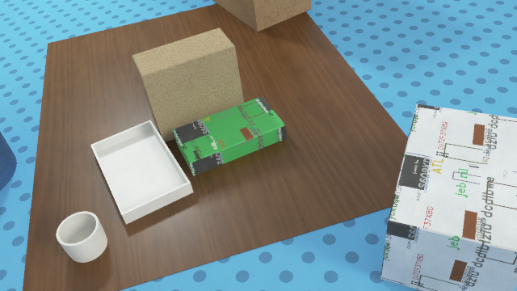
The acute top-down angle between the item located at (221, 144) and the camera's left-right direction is 25°.
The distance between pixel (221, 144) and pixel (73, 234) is 0.135 m.
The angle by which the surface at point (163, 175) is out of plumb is 90°.
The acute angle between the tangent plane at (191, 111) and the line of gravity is 0°.
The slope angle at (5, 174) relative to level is 88°.
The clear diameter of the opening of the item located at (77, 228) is 0.027 m.
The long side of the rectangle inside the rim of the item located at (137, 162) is 0.093 m.
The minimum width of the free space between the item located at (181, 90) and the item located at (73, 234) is 0.101 m.
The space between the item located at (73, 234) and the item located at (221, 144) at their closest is 0.083 m.
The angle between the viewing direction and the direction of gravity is 47°.
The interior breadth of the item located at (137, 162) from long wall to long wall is 0.054 m.
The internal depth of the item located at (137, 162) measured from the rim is 0.010 m.
